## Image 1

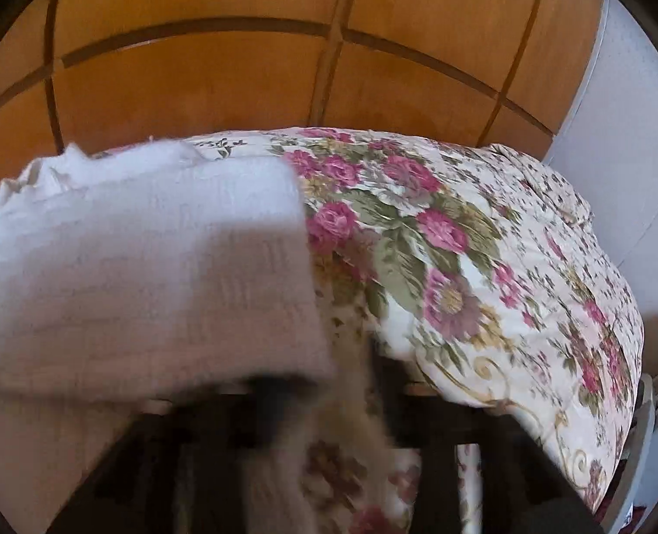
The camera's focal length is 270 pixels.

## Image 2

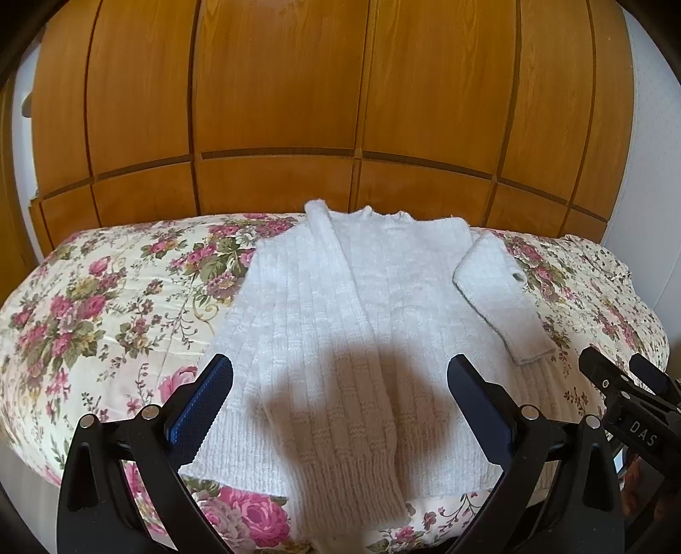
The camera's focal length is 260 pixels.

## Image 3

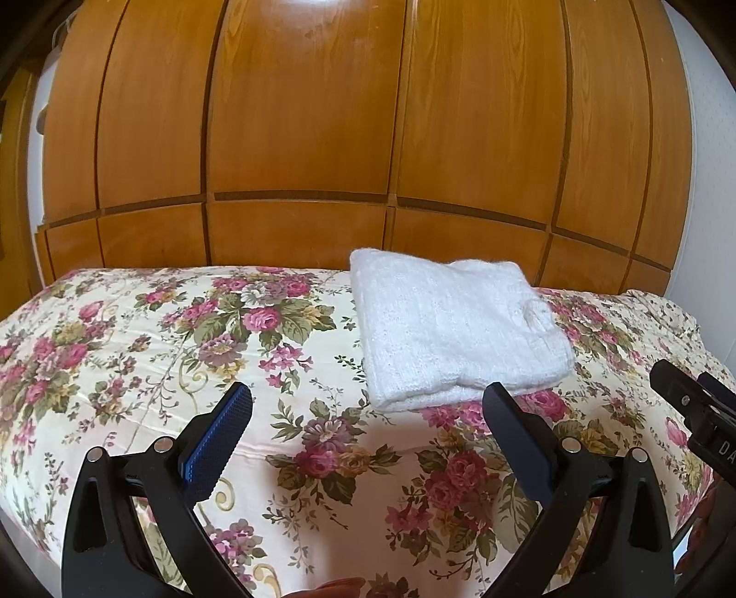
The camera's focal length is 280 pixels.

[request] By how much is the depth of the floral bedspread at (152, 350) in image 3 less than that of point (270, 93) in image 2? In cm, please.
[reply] 16.3 centimeters
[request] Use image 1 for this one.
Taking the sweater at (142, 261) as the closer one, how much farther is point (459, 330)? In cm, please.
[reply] approx. 4.7 centimeters
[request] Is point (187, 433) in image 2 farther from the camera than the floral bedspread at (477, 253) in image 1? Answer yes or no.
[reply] no
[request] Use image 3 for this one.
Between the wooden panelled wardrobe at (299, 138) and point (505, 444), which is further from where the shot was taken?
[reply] the wooden panelled wardrobe at (299, 138)
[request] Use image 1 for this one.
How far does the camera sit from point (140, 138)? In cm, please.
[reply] approx. 26.0 centimeters
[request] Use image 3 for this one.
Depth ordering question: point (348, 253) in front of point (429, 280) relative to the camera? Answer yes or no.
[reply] no
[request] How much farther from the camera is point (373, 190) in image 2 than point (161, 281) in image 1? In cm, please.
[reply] 49.3 centimeters
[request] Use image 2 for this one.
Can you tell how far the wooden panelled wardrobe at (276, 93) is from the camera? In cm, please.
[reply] approx. 43.9 centimeters
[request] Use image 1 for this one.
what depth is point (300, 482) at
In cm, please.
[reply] approx. 8.0 centimeters
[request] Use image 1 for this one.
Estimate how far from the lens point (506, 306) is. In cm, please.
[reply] approx. 17.8 centimeters
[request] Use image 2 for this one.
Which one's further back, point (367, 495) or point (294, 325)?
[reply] point (294, 325)
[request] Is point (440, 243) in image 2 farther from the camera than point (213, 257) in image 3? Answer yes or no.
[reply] no
